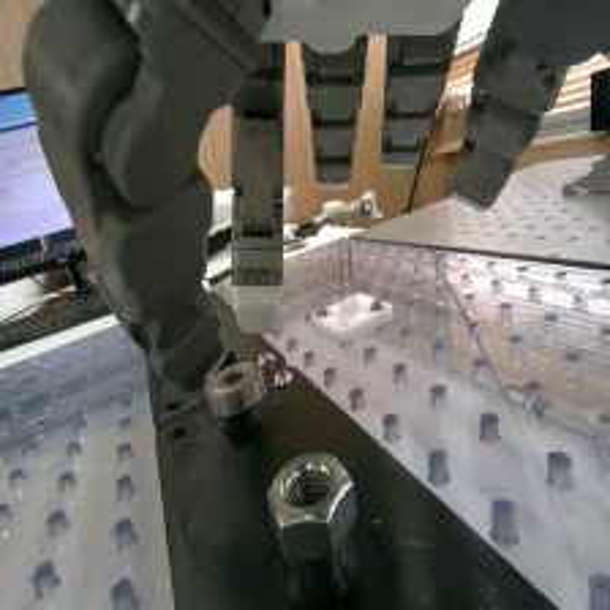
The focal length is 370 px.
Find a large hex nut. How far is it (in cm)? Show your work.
Location: (328, 518)
Edge pixels: (274, 515), (351, 498)
Apparent size = √((351 − 274)² + (515 − 498)²) = 79 px
Actual size ≈ 1.8 cm
Depth = focal length × actual size / apparent size = 370 × 1.8 / 79 = 8.4 cm
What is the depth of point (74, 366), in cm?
30.1
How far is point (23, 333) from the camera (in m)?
0.720
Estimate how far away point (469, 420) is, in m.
0.135
